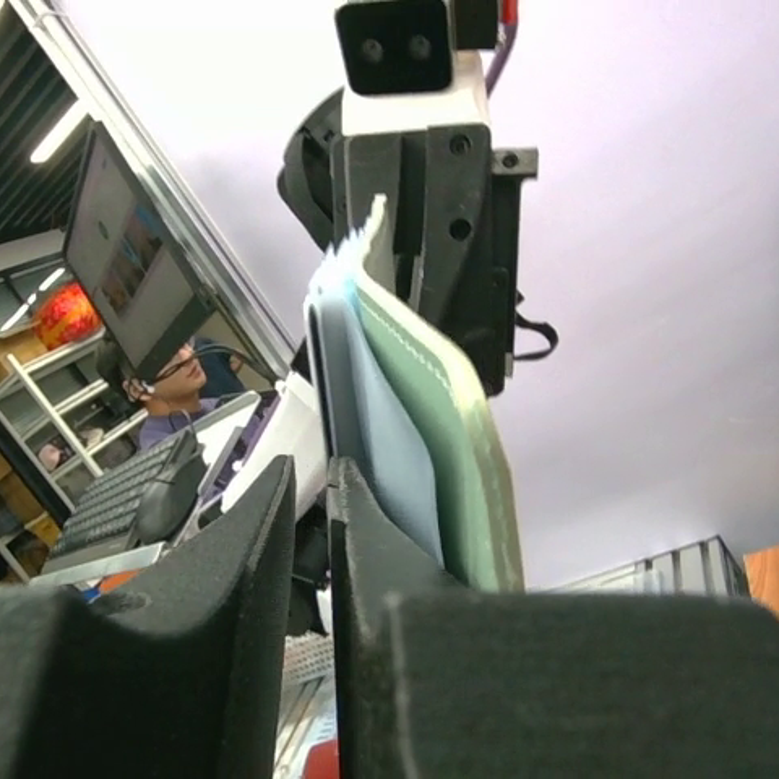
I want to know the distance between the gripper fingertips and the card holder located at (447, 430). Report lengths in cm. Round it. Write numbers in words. Four centimetres
